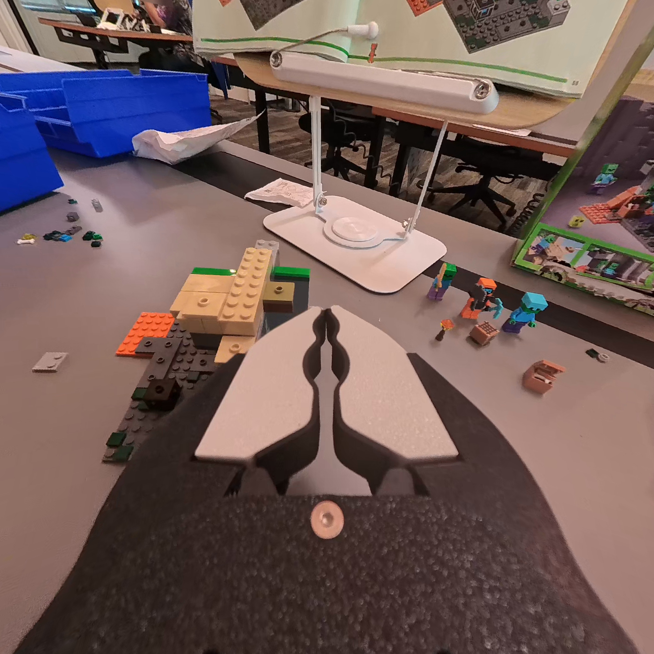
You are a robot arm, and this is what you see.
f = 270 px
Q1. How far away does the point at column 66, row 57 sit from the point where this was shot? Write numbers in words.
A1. four hundred ninety-nine centimetres

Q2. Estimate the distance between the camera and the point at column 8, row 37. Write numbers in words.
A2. four hundred sixty-two centimetres

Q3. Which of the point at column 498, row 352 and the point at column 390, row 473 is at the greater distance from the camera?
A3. the point at column 498, row 352

